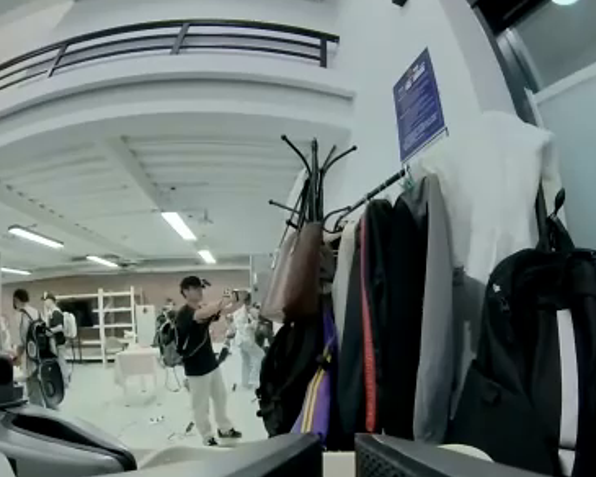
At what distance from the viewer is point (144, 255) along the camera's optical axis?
16.651ft

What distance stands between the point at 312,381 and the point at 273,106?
5.746ft

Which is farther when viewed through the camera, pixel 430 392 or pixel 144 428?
pixel 144 428

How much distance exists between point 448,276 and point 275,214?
370.9cm

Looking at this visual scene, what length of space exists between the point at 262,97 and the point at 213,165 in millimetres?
1189

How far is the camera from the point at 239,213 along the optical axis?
3979 mm

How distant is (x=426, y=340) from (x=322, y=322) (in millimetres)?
341

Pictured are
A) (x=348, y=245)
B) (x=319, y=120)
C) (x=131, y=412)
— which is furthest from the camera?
(x=131, y=412)

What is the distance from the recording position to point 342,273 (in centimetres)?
74.8

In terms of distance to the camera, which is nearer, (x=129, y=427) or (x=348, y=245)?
(x=348, y=245)

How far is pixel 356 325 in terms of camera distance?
607 mm

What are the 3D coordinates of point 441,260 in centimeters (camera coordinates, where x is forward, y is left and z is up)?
(44.5, -28.5, -3.3)

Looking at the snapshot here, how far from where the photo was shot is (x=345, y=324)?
2.083 ft

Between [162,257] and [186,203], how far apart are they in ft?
7.281

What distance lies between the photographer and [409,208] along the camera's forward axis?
2.003 feet

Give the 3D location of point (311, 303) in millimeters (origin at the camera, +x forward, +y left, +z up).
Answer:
(669, -34, -177)

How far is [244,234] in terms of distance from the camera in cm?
486.9

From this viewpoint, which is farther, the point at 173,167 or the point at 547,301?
the point at 173,167

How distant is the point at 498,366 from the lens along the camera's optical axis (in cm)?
23.4

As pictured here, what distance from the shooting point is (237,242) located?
5.317m

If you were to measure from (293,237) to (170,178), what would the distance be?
268.6cm

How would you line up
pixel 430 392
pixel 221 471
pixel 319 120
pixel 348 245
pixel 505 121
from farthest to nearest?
1. pixel 319 120
2. pixel 348 245
3. pixel 505 121
4. pixel 430 392
5. pixel 221 471

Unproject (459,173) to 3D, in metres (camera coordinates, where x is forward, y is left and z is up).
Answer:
(0.580, -0.411, 0.191)
